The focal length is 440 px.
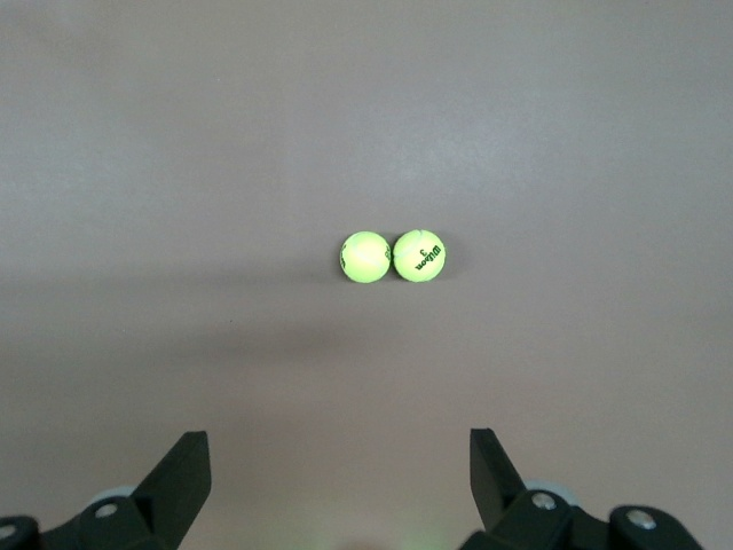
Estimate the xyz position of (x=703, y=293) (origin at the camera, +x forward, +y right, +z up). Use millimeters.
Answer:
(624, 476, -24)

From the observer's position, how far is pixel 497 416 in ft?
2.169

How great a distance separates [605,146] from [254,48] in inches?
19.11

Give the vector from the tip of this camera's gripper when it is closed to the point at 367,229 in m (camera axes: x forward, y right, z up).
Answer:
(0.454, 0.008, 0.125)

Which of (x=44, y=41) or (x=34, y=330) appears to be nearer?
(x=44, y=41)

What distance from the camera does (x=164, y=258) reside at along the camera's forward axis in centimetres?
62.9

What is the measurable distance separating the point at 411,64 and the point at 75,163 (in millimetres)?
479

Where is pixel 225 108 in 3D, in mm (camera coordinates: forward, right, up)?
(593, -194, 227)

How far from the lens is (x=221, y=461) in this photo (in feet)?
2.232

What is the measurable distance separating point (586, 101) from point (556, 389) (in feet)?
1.329

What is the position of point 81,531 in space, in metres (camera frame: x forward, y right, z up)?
(0.097, -0.064, -0.056)

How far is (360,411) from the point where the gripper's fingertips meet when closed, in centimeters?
51.9

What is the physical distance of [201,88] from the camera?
58.9 centimetres

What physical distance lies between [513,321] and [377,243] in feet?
0.767

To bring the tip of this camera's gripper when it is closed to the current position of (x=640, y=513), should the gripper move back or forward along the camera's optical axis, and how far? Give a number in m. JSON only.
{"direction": "back", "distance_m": 0.068}

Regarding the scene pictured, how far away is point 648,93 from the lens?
0.581m

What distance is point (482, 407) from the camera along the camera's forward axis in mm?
659

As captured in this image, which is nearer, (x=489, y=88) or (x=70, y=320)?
(x=489, y=88)

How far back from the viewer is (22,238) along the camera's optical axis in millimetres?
626

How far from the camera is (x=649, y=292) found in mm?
626

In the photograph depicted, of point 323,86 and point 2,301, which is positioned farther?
point 2,301

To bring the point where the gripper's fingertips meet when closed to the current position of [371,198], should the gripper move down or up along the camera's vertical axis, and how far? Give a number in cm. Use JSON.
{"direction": "up", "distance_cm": 16.7}

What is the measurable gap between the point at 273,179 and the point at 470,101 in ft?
0.934

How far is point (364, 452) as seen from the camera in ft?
2.212

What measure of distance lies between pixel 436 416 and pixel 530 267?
0.848 feet
